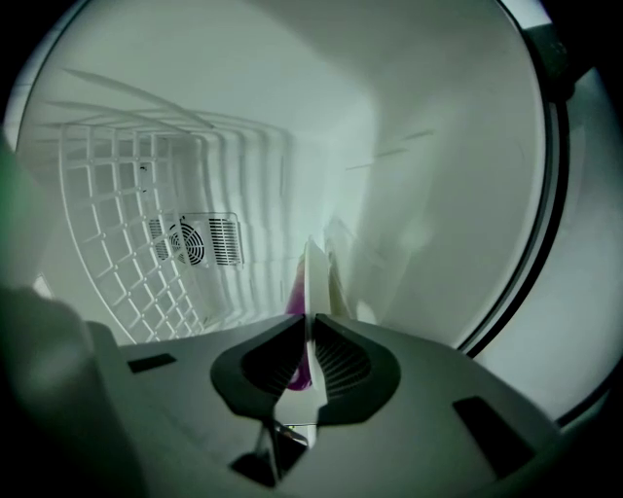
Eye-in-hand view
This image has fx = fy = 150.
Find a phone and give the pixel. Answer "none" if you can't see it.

none

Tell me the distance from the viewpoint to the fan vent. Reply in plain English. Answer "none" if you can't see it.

That's 0.214 m.

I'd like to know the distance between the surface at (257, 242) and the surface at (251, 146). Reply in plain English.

roughly 0.148 m

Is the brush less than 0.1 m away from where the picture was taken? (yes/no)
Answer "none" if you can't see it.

none

